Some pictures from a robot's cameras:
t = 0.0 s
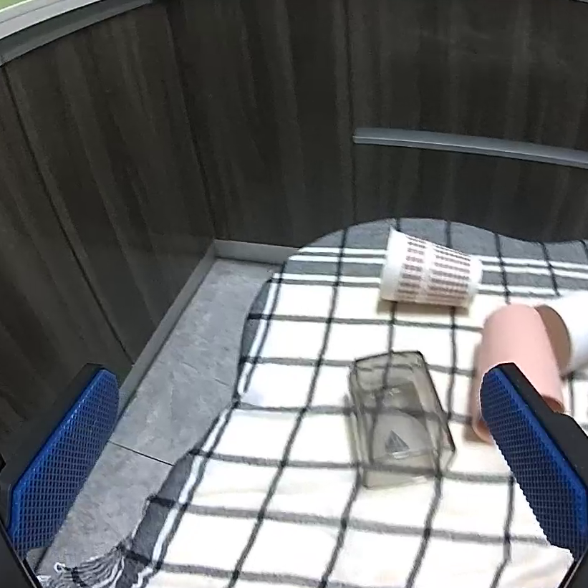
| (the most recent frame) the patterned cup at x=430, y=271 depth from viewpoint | 40 centimetres. |
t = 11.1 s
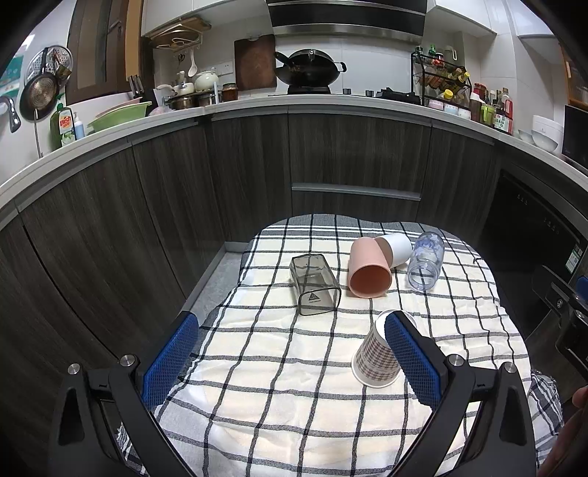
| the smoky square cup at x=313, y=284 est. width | 7 centimetres. |
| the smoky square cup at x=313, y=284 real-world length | 10 centimetres. |
